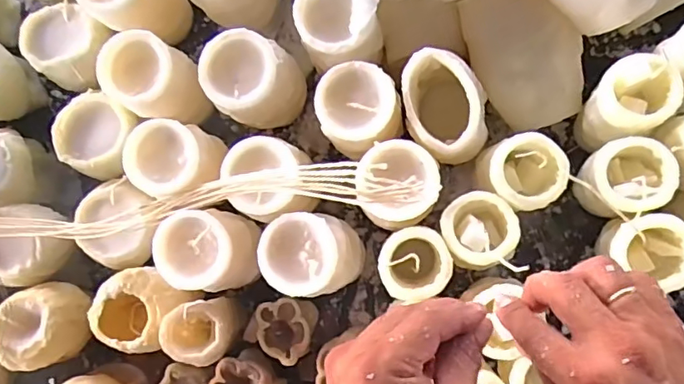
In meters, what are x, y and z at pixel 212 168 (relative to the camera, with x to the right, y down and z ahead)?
(-0.101, -0.019, 0.419)

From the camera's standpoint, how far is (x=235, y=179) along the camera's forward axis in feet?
1.297

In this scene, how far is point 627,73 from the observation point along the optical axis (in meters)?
0.363

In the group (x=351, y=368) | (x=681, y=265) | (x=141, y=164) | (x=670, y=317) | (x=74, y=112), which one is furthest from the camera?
(x=74, y=112)

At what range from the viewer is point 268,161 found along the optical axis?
39.9 cm

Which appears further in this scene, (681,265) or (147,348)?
(147,348)

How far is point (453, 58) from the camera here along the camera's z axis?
0.382m

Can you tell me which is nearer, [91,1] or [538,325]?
[538,325]

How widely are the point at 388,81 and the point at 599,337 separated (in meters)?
0.218

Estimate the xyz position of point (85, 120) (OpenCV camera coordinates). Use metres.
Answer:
(-0.221, -0.061, 0.461)

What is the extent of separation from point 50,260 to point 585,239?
0.461 metres

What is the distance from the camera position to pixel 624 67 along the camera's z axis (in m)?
0.363

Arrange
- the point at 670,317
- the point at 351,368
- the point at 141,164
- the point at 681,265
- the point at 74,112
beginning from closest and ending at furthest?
the point at 351,368, the point at 670,317, the point at 681,265, the point at 141,164, the point at 74,112

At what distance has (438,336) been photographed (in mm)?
279

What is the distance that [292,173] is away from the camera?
392 millimetres

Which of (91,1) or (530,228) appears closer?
(91,1)

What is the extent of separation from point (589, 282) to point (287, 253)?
201 mm

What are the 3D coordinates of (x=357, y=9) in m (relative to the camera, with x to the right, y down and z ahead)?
(0.011, -0.133, 0.391)

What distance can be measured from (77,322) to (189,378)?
11.2cm

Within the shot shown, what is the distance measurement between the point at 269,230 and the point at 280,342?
0.104 m

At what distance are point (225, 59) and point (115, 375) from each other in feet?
1.018

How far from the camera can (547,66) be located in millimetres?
417

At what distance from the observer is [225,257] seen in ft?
1.312
